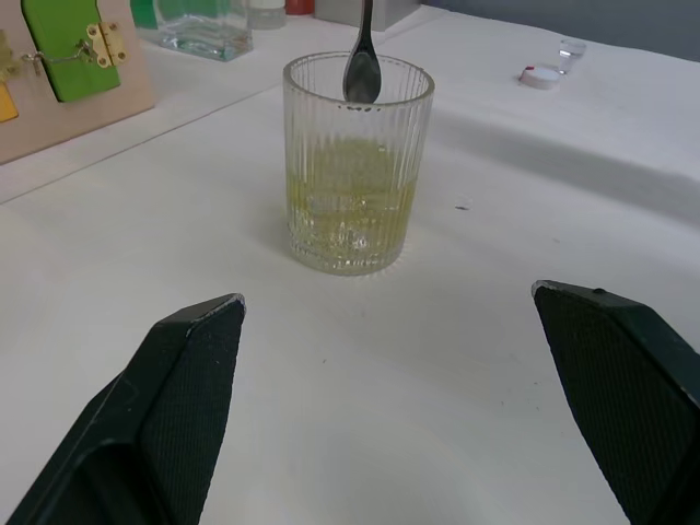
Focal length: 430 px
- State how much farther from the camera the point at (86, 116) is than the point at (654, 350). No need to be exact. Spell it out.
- twenty-five centimetres
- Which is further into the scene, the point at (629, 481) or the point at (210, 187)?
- the point at (210, 187)
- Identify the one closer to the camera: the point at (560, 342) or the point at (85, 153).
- the point at (560, 342)
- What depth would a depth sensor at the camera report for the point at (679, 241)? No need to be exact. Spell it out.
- twenty-seven centimetres
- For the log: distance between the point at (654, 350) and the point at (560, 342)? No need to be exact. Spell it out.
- three centimetres
